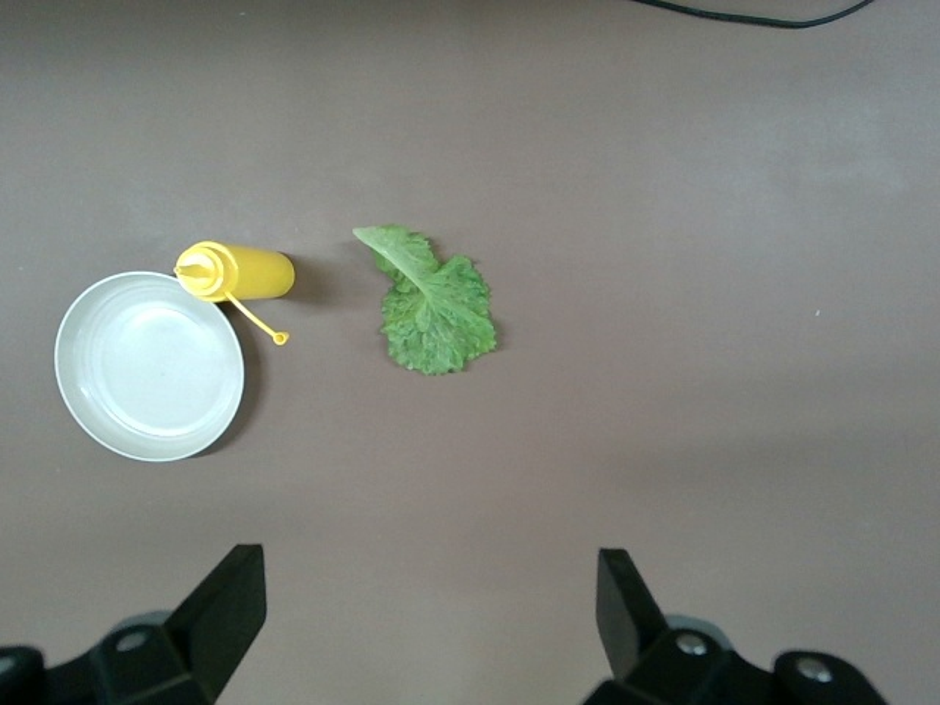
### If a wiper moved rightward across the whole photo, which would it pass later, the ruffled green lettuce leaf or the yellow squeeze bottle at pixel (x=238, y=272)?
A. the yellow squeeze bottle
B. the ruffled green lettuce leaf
B

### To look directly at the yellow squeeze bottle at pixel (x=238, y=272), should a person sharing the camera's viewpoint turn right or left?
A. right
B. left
B

